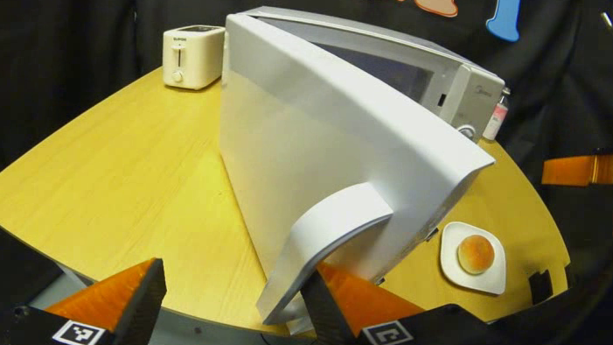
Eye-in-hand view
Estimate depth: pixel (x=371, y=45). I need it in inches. 12.6in
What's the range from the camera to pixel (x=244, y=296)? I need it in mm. 248mm
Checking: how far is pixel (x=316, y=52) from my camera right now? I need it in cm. 17.4cm
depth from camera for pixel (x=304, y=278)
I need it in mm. 134mm
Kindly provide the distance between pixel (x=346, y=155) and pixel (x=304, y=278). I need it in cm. 7.3cm
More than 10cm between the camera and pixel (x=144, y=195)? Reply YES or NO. YES
